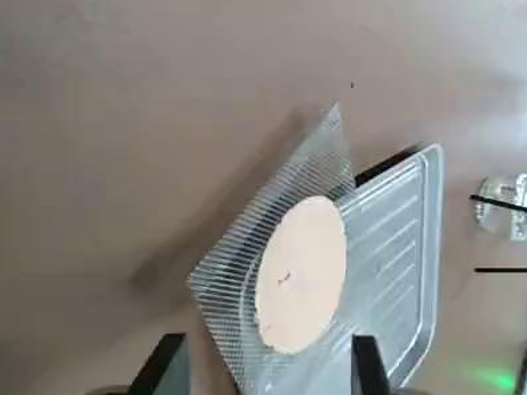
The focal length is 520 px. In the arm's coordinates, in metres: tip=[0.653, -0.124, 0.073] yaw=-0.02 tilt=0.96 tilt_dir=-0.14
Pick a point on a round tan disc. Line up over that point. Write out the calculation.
Round tan disc: pixel (304, 258)
Spot straight below the gripper: (127, 301)
Offset right in the image ≈ 0.102 m
Offset up in the image ≈ -0.012 m, after correcting for the viewing angle (in raw pixels, the point is above the landing spot)
Image right, in the arm's axes = (cos(yaw), sin(yaw)) = (cos(-0.02), sin(-0.02)) = (1.000, -0.020)
Image up, in the arm's axes = (-sin(yaw), cos(yaw)) = (0.020, 1.000)
Move = offset right × image right + offset up × image up = 0.102 × (1.000, -0.020) + (-0.012) × (0.020, 1.000) = (0.102, -0.014) m
Goal = tip + move = (0.653, -0.124) + (0.102, -0.014) = (0.755, -0.138) m
Length of the move = √(0.102² + (-0.014)²) = 0.103 m
Lined up already (within 0.02 m)? 0.103 ≥ 0.02, so no
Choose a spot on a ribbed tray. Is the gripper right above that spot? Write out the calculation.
Ribbed tray: pixel (391, 216)
Spot straight below the gripper: (127, 301)
Offset right in the image ≈ 0.231 m
Offset up in the image ≈ -0.021 m, after correcting for the viewing angle (in raw pixels, the point is above the landing spot)
Image right, in the arm's axes = (cos(yaw), sin(yaw)) = (cos(-0.02), sin(-0.02)) = (1.000, -0.020)
Image up, in the arm's axes = (-sin(yaw), cos(yaw)) = (0.020, 1.000)
Move = offset right × image right + offset up × image up = 0.231 × (1.000, -0.020) + (-0.021) × (0.020, 1.000) = (0.231, -0.026) m
Goal = tip + move = (0.653, -0.124) + (0.231, -0.026) = (0.884, -0.150) m
Length of the move = √(0.231² + (-0.026)²) = 0.232 m
Lined up (within 0.02 m)? 0.232 ≥ 0.02, so no
